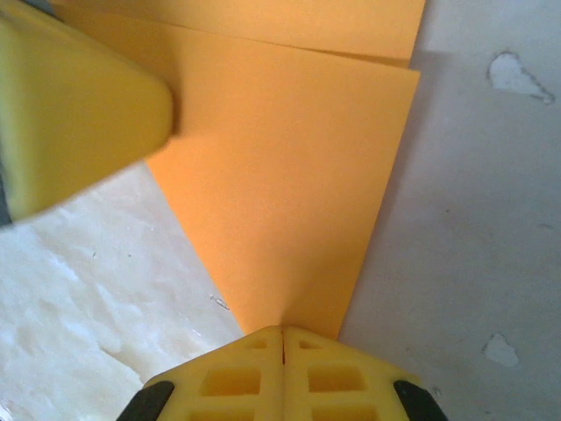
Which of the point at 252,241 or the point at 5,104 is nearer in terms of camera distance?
the point at 5,104

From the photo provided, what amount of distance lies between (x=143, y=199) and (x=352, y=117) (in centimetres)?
6.5

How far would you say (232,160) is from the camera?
0.084 metres

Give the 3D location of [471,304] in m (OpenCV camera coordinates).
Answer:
(0.040, 0.019, 0.072)

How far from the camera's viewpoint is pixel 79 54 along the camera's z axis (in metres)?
0.060

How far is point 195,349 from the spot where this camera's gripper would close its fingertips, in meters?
0.032

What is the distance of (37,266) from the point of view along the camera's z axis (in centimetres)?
13.1

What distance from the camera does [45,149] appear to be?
6.0 cm

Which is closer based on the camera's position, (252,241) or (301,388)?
(301,388)

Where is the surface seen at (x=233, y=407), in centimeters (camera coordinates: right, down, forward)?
(-0.8, 3.3, 5.8)

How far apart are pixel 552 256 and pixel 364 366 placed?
1.63 inches

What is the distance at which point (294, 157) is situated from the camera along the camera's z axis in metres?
0.077

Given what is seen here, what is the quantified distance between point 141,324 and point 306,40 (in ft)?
0.328

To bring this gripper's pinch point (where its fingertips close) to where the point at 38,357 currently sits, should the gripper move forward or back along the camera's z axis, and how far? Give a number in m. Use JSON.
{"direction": "forward", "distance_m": 0.055}

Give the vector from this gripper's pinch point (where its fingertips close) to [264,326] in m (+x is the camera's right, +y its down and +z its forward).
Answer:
(-0.005, -0.005, 0.000)

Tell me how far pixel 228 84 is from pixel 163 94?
0.015m

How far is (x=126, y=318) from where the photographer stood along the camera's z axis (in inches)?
4.63

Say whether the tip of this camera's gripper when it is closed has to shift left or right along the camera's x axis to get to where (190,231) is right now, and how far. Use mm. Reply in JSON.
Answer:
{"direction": "left", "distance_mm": 26}

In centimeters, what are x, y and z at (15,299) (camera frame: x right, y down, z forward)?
(-11.2, 3.6, 14.4)

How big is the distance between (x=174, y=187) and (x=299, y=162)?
0.037 metres

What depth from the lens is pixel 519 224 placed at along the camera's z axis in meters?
0.065

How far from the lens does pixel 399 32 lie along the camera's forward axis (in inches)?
2.50

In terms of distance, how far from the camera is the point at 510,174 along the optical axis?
2.49 inches

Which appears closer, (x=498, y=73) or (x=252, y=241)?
(x=498, y=73)

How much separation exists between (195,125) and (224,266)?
0.037 m
